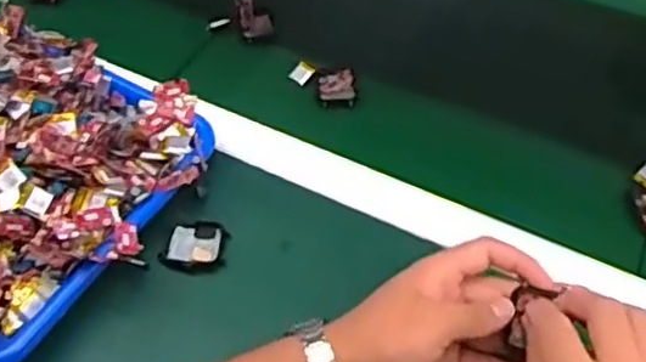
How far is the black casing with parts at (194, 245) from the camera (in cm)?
57.1
